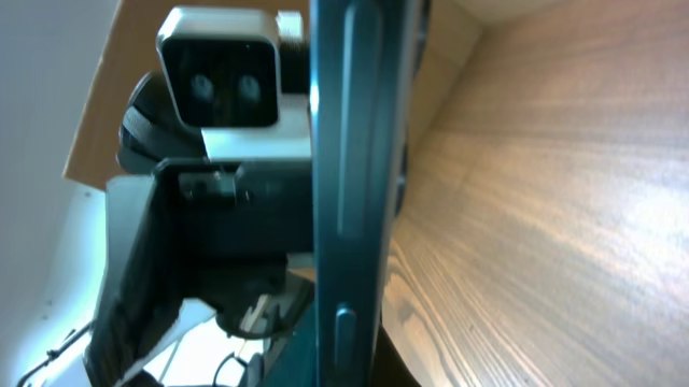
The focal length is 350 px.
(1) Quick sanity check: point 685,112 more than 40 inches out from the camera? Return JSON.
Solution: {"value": false}
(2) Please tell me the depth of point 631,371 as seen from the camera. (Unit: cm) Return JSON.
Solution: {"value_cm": 31.6}
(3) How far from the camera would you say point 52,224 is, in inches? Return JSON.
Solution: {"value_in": 90.2}
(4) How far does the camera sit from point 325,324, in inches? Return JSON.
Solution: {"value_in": 2.3}
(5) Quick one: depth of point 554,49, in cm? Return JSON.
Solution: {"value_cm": 58.6}
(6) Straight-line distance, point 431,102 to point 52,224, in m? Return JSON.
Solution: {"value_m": 2.603}
